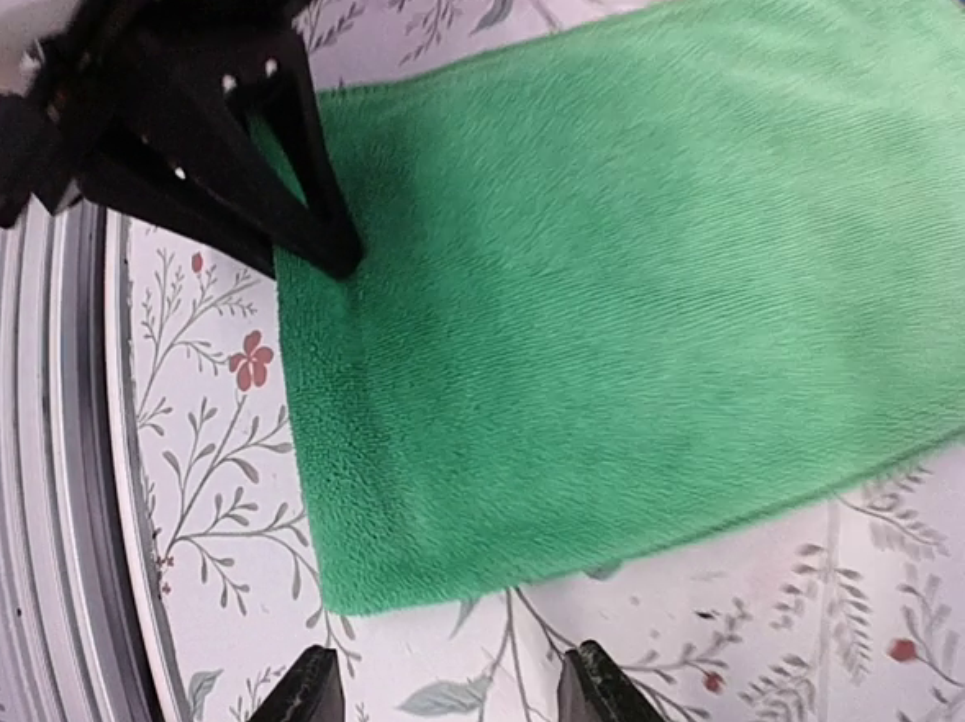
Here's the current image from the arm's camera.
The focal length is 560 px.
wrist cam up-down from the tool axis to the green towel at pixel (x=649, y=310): 5 cm up
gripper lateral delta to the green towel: 5 cm right
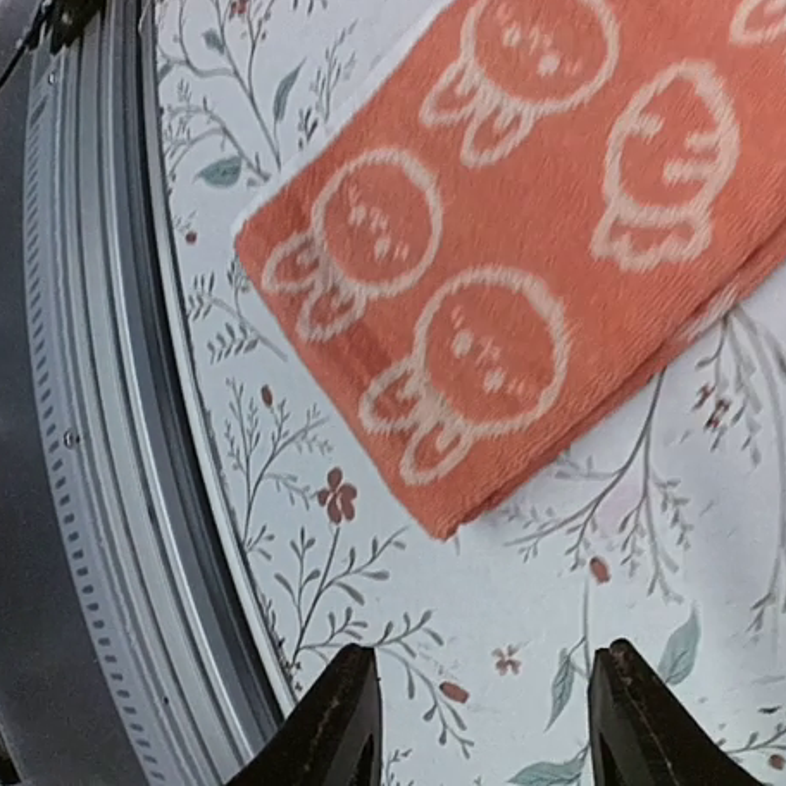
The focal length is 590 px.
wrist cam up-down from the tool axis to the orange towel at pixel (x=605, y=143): 8 cm up
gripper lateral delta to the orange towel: 3 cm right
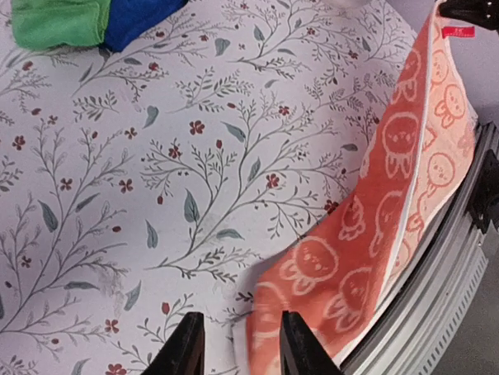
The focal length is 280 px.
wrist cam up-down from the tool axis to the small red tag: 14 cm up
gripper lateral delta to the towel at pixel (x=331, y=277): 8 cm right
